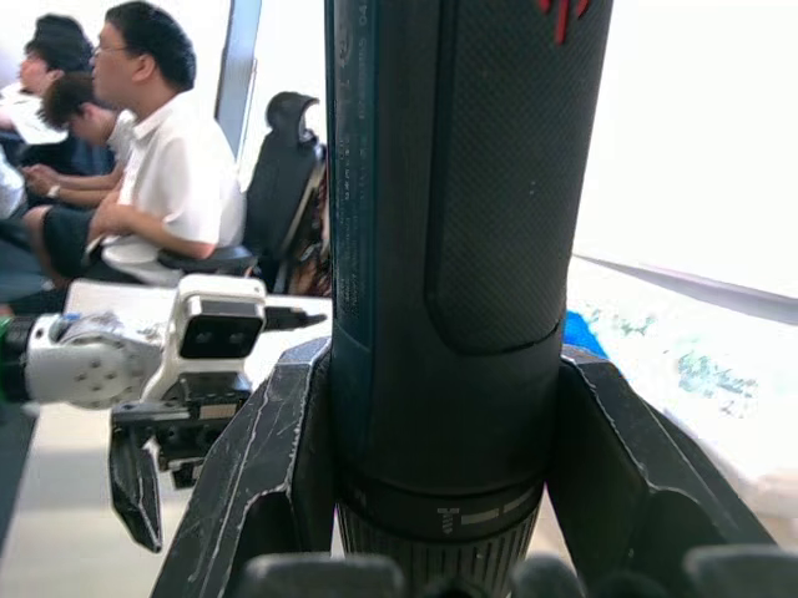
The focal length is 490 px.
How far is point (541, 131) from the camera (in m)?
0.058
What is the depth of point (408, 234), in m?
0.060
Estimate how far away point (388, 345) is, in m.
0.066
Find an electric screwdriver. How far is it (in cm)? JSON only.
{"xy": [461, 105], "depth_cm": 5.5}
